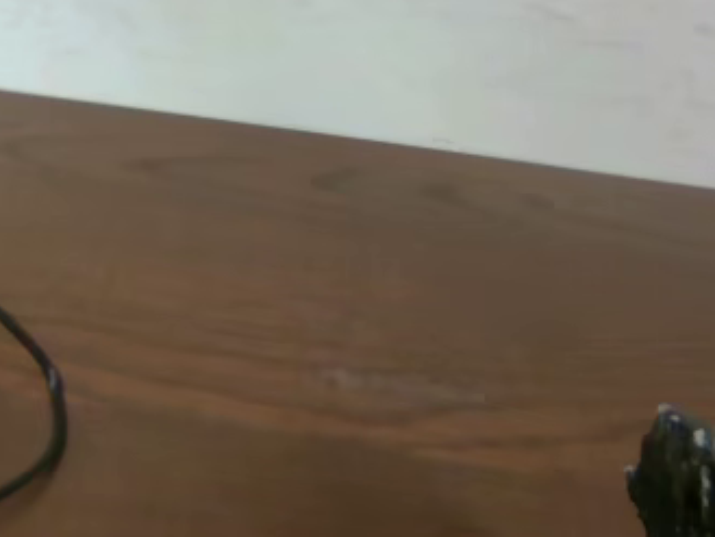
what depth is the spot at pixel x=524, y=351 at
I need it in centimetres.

40.5 cm

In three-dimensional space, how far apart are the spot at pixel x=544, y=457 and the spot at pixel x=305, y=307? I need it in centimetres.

14.5 cm

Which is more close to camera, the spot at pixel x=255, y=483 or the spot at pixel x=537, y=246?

the spot at pixel x=255, y=483

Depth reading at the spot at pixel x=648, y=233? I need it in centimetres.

54.6 cm

